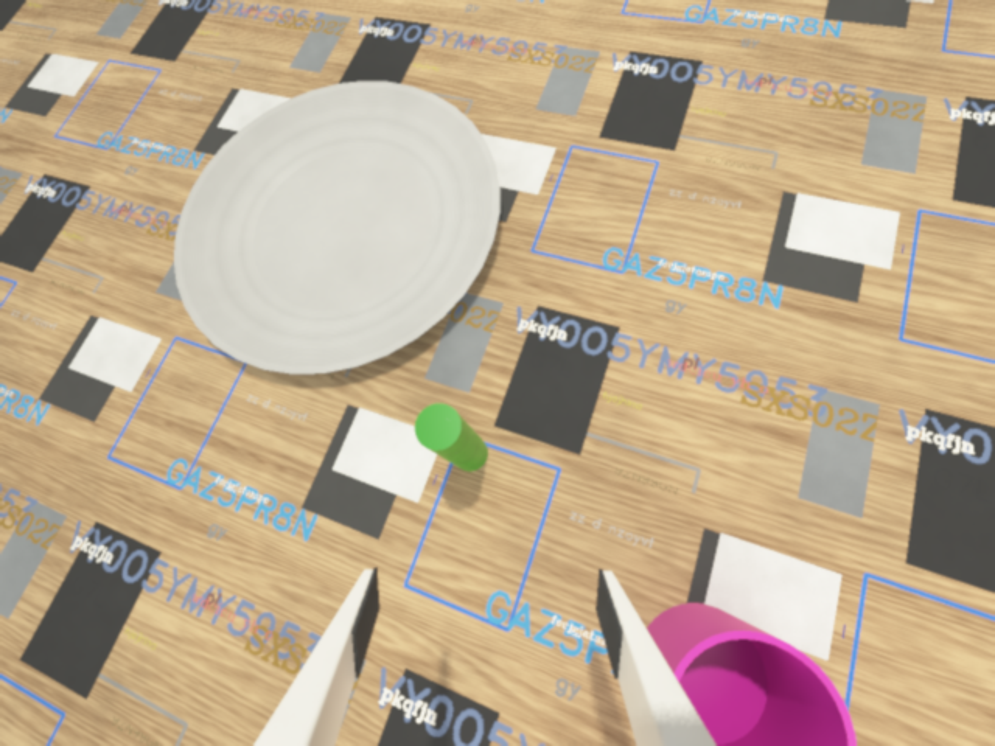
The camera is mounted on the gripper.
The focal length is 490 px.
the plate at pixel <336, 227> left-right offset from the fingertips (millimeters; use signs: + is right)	-124
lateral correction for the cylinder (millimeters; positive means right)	-19
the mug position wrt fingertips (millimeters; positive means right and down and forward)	[139, 118, 69]
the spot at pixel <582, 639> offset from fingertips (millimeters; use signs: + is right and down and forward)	[53, 112, 92]
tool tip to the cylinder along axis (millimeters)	86
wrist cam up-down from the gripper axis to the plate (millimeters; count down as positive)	-119
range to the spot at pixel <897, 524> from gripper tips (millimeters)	260
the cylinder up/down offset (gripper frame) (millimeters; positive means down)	-17
